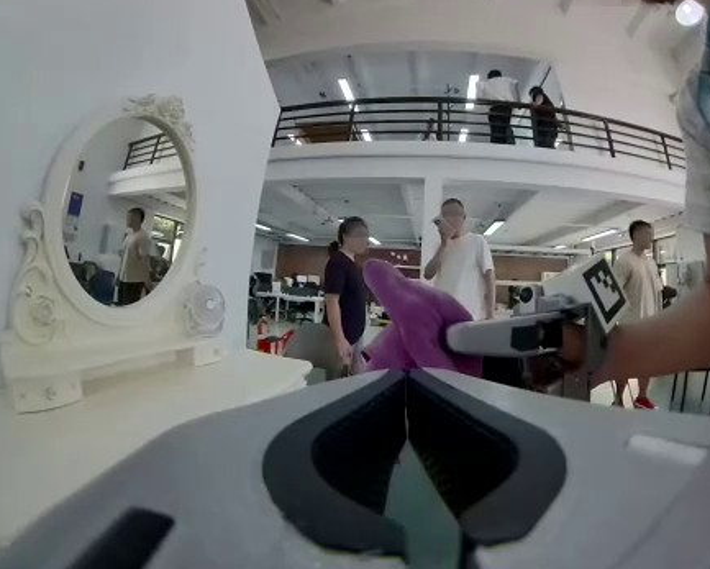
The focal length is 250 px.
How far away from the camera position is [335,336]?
1494 millimetres

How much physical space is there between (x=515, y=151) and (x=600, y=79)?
238.7cm

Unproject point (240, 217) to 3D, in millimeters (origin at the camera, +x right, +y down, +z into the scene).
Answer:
(-547, -300, 1118)

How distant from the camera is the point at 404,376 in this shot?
0.339 feet

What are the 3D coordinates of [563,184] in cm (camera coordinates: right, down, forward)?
(247.4, -116.4, 214.3)

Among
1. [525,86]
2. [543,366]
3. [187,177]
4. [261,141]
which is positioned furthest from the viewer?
[525,86]

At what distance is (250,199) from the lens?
3.851 ft

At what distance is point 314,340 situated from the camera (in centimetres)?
156.5

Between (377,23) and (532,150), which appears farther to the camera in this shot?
(377,23)

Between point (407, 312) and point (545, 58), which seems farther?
point (545, 58)

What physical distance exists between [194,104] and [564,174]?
3.500 meters

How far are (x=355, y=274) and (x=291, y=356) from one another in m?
0.645

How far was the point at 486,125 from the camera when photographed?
8.520 feet

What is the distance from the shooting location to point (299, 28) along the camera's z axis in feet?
9.811

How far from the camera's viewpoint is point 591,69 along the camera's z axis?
1.798 m

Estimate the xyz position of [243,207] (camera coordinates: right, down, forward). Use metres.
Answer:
(-0.543, -0.353, 1.133)

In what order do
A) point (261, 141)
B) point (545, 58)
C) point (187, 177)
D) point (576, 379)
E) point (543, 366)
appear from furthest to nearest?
point (545, 58) → point (261, 141) → point (187, 177) → point (543, 366) → point (576, 379)

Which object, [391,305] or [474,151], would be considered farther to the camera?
[474,151]

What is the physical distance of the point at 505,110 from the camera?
2.473 meters

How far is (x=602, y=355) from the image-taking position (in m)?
0.157

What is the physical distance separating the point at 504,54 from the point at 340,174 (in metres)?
3.149

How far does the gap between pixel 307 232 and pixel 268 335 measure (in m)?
4.796

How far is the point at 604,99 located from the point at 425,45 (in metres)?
2.978
